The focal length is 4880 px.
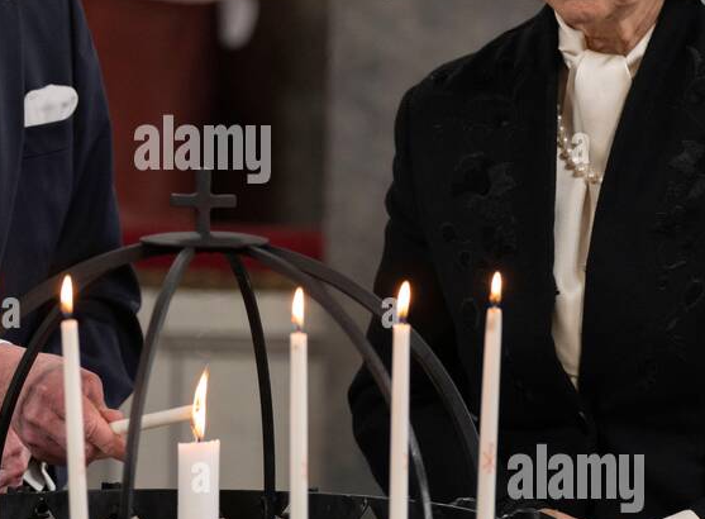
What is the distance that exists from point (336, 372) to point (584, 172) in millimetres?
4861

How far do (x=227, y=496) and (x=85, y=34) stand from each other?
1175 mm

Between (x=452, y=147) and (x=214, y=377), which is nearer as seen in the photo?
(x=452, y=147)

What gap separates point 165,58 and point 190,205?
10643 mm

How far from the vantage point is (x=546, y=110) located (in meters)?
5.49

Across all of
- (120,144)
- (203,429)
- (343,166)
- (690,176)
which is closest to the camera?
(203,429)

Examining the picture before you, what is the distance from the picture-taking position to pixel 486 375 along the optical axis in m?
3.84

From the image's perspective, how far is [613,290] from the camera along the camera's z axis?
5.29 m

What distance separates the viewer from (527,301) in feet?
17.4

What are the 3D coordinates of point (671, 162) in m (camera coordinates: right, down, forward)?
(0.35, -0.11, 5.32)

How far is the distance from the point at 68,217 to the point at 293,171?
34.0 ft

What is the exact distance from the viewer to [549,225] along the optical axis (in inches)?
212

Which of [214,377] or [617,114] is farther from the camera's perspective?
[214,377]

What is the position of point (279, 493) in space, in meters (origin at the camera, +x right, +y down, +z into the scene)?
(-0.07, 0.23, 4.85)

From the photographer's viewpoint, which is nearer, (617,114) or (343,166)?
(617,114)

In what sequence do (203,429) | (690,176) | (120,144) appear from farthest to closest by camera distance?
(120,144)
(690,176)
(203,429)

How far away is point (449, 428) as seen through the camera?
17.6 feet

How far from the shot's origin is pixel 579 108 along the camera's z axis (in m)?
5.51

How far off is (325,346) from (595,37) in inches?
192

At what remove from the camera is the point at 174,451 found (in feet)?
34.6

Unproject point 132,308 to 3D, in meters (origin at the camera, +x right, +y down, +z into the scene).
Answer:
(-0.26, 0.06, 5.72)

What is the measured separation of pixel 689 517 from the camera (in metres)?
5.01

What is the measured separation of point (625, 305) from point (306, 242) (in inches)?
225
